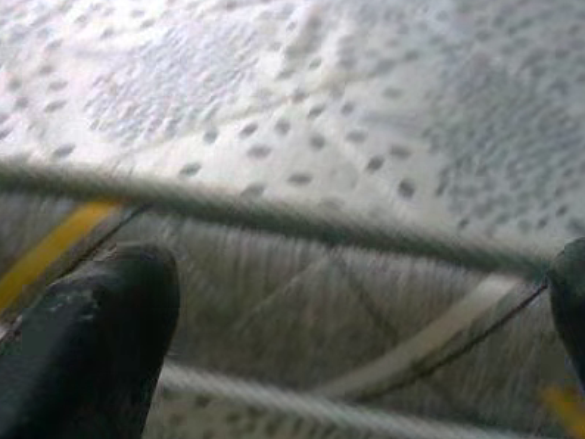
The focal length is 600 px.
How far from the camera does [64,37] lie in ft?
0.980

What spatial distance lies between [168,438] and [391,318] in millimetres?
134

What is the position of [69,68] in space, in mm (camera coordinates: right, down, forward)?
(-98, -67, 275)

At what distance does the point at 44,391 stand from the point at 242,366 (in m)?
0.162

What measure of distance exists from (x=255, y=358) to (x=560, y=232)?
0.376 feet

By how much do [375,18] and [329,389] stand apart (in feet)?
0.644

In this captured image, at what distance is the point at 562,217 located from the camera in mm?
199

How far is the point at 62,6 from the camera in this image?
0.326 m

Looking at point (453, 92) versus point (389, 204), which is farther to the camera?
point (453, 92)

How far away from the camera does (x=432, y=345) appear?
0.195 meters

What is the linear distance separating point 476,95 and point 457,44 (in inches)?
1.85

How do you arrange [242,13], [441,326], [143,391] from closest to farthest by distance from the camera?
[143,391]
[441,326]
[242,13]

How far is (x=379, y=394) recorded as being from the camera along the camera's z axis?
209mm

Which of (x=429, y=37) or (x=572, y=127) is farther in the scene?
(x=429, y=37)

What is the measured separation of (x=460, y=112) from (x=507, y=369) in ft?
0.354

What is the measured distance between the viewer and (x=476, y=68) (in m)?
0.273

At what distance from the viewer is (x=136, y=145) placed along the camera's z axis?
0.756 ft

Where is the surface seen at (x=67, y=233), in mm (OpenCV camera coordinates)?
(-81, 5, 221)

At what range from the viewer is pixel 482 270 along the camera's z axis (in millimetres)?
189

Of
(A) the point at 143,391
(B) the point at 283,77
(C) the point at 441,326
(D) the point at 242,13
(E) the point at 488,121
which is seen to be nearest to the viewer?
(A) the point at 143,391

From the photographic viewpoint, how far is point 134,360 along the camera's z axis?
8.4 centimetres

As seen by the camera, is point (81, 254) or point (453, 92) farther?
point (453, 92)

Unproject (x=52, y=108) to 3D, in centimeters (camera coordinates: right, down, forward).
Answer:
(-9.7, -4.5, 25.0)
